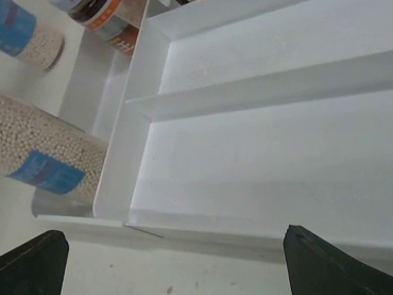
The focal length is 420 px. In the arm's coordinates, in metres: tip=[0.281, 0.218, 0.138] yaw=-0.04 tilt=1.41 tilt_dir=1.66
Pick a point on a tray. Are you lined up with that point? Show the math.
Tray: pixel (325, 136)
Spot straight below the gripper: (318, 293)
Gap right in the image ≈ 0.022 m
Gap up in the image ≈ 0.090 m
Image right, in the arm's axes = (cos(yaw), sin(yaw)) = (cos(-0.04), sin(-0.04)) = (0.999, -0.040)
Image up, in the arm's axes = (-sin(yaw), cos(yaw)) = (0.040, 0.999)
Move = gap right × image right + gap up × image up = 0.022 × (0.999, -0.040) + 0.090 × (0.040, 0.999) = (0.026, 0.089) m
New position = tip + move = (0.281, 0.218) + (0.026, 0.089) = (0.307, 0.307) m
Distance to move = √(0.026² + 0.089²) = 0.093 m
Lined up (within 0.02 m)? 0.093 ≥ 0.02, so no
